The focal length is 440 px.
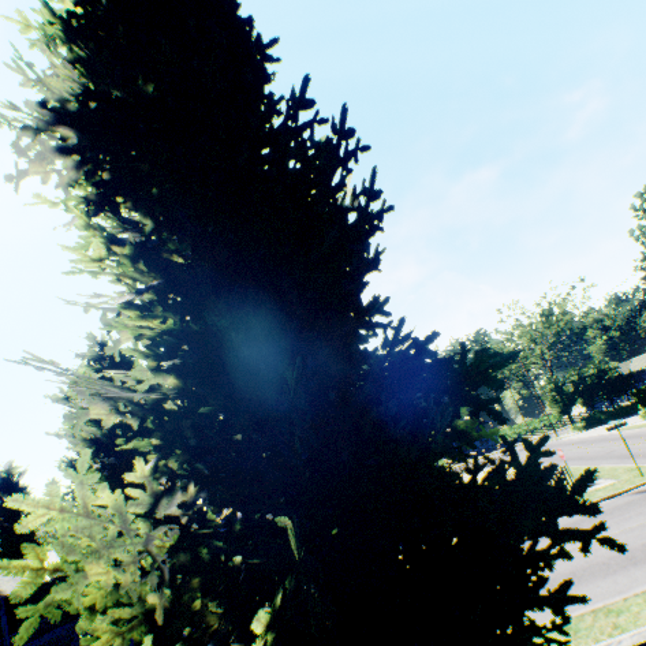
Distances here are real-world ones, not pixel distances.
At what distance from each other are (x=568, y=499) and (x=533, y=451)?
4.81 ft

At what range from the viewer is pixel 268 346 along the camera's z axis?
17.7 ft

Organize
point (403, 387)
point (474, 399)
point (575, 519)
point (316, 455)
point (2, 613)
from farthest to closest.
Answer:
point (2, 613) > point (575, 519) > point (316, 455) > point (403, 387) > point (474, 399)

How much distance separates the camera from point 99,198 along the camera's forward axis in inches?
282

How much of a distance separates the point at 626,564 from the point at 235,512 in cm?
1137

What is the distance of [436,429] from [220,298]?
12.6 ft

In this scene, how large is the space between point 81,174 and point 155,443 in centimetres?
440

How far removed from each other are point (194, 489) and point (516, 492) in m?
3.67

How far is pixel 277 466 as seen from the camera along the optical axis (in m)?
5.82

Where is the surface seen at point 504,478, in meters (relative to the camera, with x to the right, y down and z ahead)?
(1.89, 1.64, 4.45)

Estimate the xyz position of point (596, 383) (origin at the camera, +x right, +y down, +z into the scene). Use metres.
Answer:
(32.39, 7.28, 51.50)

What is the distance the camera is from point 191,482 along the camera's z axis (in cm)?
502

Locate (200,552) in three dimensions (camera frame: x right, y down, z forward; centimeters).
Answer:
(-152, 284, 517)

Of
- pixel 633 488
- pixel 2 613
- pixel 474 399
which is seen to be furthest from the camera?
pixel 2 613

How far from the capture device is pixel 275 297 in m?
5.17

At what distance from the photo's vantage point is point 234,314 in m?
5.98

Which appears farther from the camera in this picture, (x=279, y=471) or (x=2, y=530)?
(x=2, y=530)

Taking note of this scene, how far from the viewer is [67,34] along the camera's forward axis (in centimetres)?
699

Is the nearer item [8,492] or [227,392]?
[227,392]

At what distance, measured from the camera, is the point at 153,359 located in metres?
6.01

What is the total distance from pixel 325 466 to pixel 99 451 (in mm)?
21414

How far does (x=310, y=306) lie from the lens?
18.5ft

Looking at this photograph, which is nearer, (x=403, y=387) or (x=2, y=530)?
(x=403, y=387)
